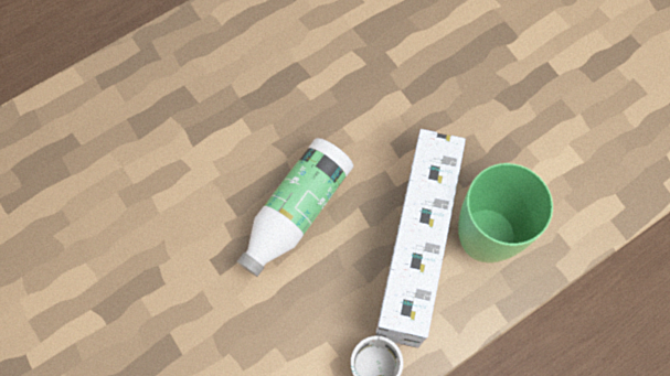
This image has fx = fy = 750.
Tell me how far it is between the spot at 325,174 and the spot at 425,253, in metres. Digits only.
0.160
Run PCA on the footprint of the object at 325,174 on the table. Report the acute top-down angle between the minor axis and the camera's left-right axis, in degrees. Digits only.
37
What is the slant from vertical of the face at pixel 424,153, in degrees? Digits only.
90
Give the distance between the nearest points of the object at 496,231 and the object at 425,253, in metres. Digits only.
0.011
